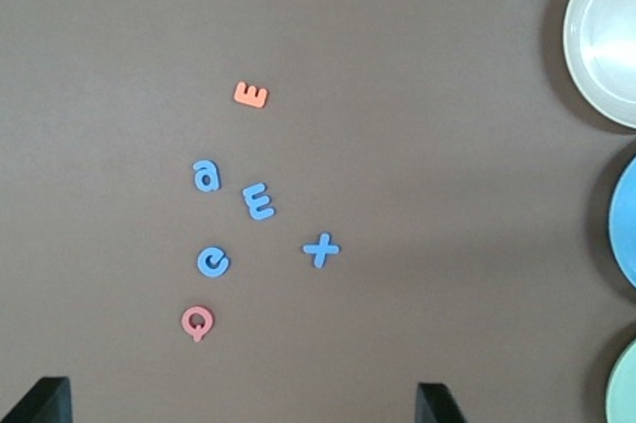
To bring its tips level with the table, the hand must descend 467 mm.
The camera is 626 mm above the table.
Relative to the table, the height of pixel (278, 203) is 0 mm.
